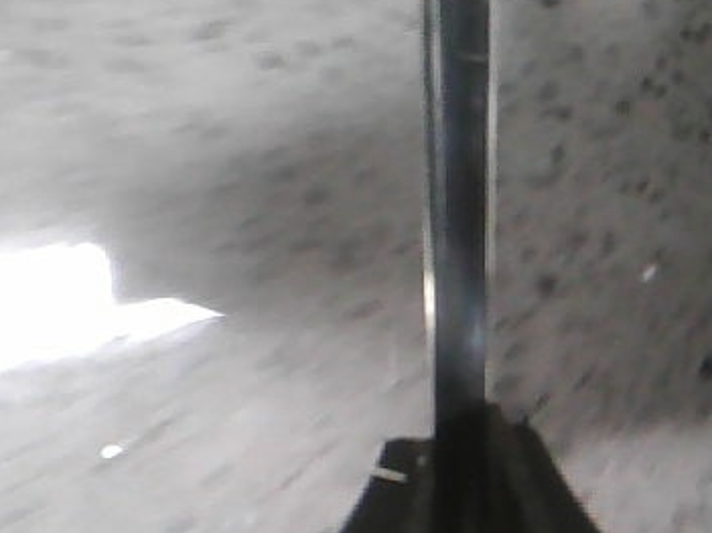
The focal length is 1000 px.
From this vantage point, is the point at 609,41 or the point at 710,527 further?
the point at 710,527

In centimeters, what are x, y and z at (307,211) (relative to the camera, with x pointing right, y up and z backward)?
(-0.7, 0.8, -13.9)

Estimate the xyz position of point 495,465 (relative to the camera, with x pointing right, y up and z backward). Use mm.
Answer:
(14, -21, -103)

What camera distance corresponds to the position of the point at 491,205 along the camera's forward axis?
13.4 centimetres

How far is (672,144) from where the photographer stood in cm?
13.3

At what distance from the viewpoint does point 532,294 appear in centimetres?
14.0

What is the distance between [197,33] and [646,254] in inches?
2.67

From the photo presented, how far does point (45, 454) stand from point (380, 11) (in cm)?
8.1

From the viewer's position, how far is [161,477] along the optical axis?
15.2 centimetres

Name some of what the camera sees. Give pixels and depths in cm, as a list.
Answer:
- spoon (457, 142): 12.5 cm

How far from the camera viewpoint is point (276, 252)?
0.141 m

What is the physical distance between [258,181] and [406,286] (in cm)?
2.5

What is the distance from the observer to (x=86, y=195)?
139mm

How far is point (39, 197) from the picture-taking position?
14.0 cm

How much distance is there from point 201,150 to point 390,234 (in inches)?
1.10

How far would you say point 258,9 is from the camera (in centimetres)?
13.0
